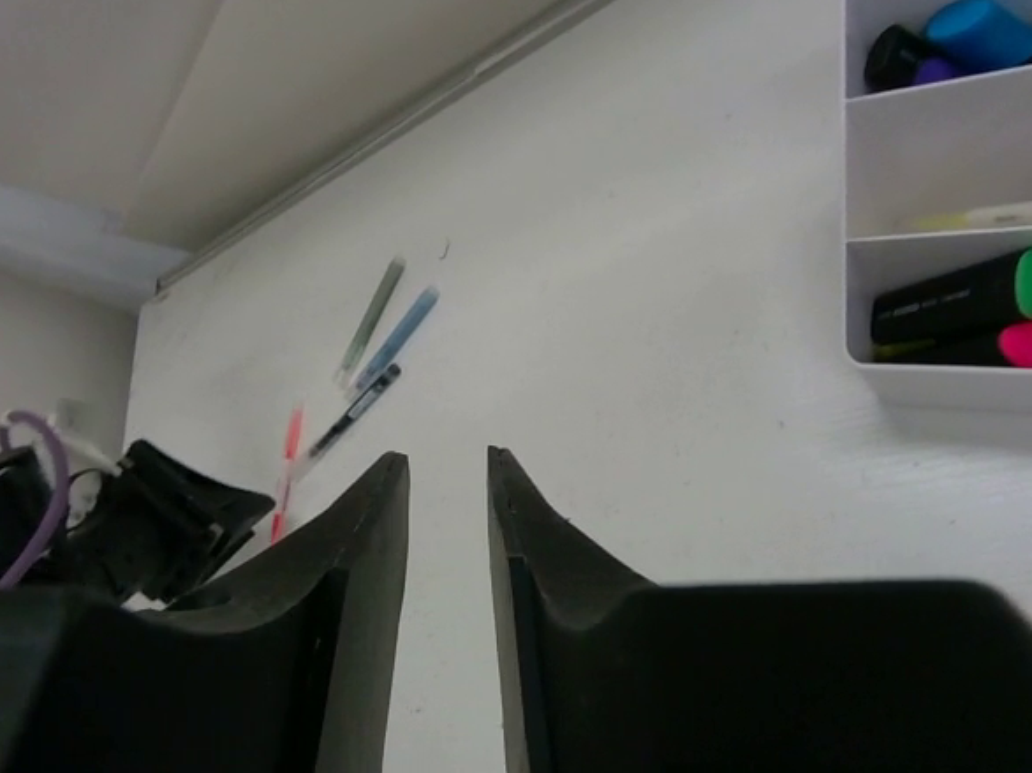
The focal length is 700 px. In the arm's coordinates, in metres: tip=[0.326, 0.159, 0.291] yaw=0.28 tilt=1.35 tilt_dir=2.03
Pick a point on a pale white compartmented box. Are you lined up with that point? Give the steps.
Pale white compartmented box: at (939, 148)
Spot straight below the gripper: (805, 581)
Error right in the image ≈ 0.106 m
Error up in the image ≈ 0.155 m
Image right, in the arm's axes = (cos(yaw), sin(yaw)) = (cos(0.28), sin(0.28)) = (0.961, 0.276)
Image up, in the arm's axes = (-sin(yaw), cos(yaw)) = (-0.276, 0.961)
Move = error right * image right + error up * image up = 0.106 * (0.961, 0.276) + 0.155 * (-0.276, 0.961) = (0.059, 0.178) m
New position = tip + move = (0.326, 0.159) + (0.059, 0.178) = (0.385, 0.337) m
Length of the move = sqrt(0.059^2 + 0.178^2) = 0.188 m
Lined up (within 0.02 m)? 0.188 >= 0.02, so no
